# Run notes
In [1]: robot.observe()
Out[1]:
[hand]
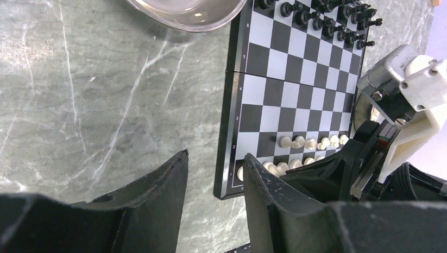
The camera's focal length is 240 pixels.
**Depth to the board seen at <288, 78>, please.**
The camera is 0.292 m from the board seen at <288, 78>.

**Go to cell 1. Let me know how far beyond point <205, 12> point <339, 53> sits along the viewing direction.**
Roughly 0.145 m farther from the camera.

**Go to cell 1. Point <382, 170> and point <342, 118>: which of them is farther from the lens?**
That would be point <342, 118>.

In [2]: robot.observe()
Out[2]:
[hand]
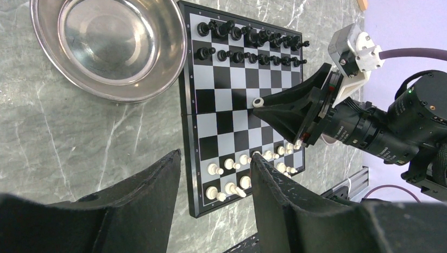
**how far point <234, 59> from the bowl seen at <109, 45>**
That's roughly 0.170 m.

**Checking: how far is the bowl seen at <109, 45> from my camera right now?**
It's 0.250 m away.

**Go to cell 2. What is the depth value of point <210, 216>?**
Close to 0.354 m.

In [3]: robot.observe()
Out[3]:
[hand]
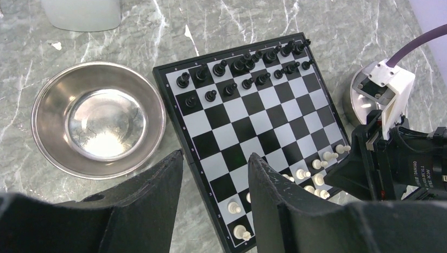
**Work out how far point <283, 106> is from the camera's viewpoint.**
The depth is 0.382 m.

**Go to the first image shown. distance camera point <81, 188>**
Around 0.190 m.

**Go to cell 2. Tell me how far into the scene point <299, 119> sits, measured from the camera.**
Depth: 0.321 m.

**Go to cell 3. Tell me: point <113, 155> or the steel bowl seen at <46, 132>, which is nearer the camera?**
Pretty sure it's the steel bowl seen at <46, 132>.

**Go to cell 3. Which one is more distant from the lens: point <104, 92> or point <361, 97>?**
Point <361, 97> is further.

